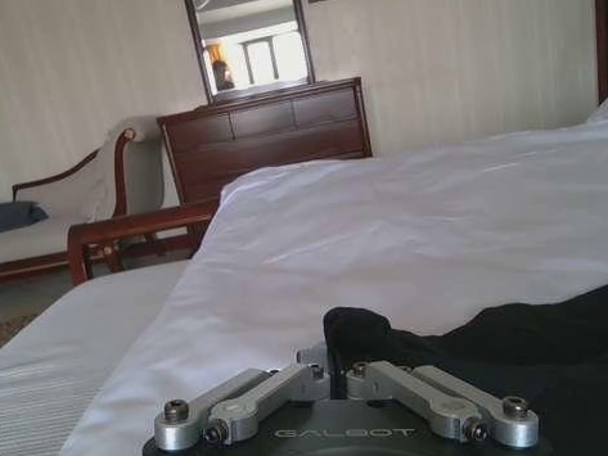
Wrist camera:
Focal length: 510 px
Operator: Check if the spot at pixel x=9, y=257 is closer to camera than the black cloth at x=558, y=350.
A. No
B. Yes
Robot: A
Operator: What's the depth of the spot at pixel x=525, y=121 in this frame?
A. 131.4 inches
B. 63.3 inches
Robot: A
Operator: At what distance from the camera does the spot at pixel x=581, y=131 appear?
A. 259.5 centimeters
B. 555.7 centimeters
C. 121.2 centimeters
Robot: C
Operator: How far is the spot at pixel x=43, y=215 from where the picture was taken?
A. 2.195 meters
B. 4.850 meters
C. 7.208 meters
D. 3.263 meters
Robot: D
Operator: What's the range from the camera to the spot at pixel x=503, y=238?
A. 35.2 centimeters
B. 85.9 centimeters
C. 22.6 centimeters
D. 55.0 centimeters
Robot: D
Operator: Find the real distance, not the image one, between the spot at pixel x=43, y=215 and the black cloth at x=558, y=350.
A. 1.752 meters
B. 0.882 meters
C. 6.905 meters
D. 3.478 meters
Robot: D
